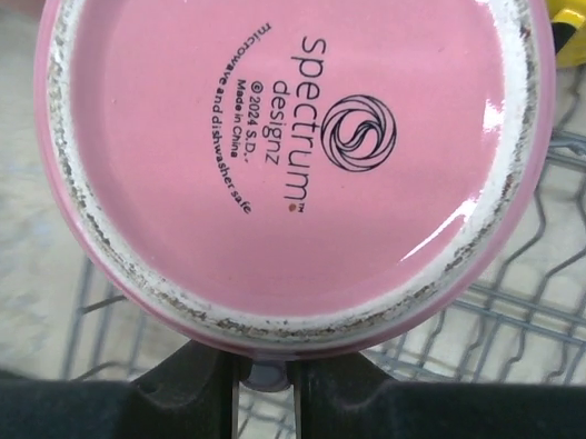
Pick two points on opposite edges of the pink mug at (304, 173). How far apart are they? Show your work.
True size ≈ 9.7 cm
Edges: (48, 173), (539, 173)
Size in the image = 539 - 48 = 491 px
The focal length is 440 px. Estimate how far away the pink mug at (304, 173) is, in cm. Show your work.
Distance from the camera = focal length × true size / size in the image = 440 × 9.7 / 491 = 8.7 cm
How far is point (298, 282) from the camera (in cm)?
8.7
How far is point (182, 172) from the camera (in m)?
0.09
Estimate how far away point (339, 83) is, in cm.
8.3
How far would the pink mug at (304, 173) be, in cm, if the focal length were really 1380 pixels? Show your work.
Distance from the camera = focal length × true size / size in the image = 1380 × 9.7 / 491 = 27.3 cm
